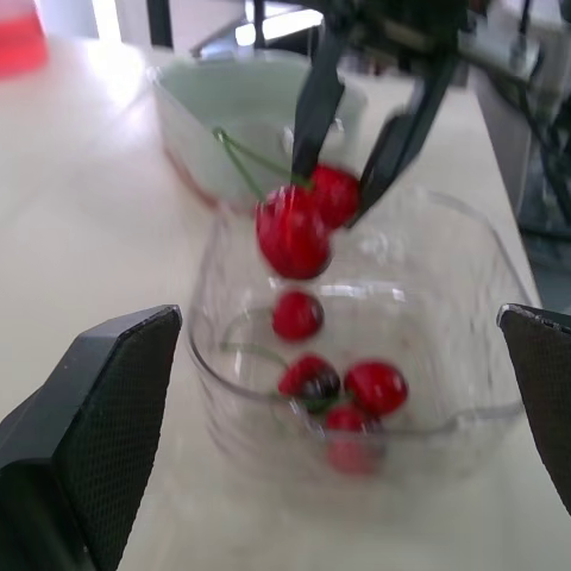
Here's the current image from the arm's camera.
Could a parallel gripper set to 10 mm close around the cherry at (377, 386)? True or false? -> false
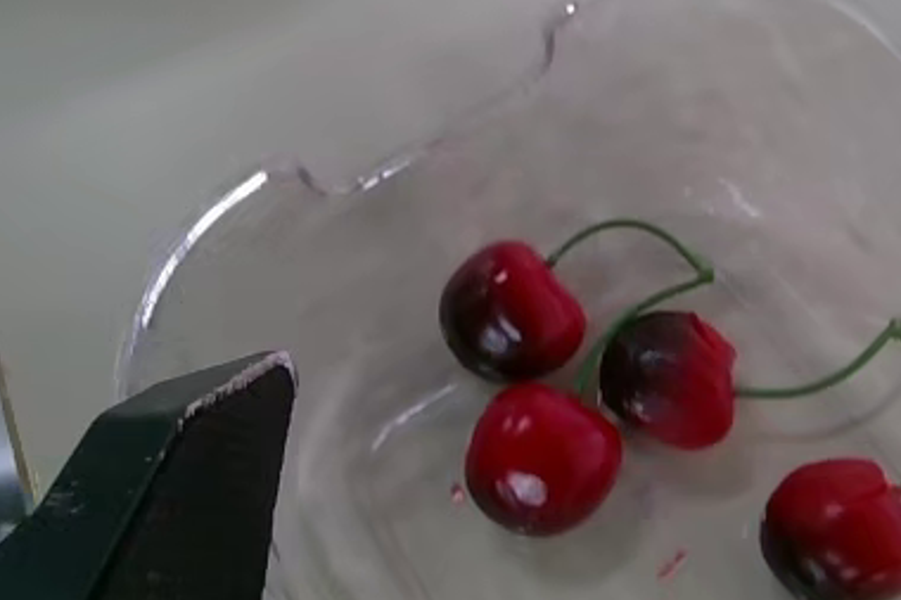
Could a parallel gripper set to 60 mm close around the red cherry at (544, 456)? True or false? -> true
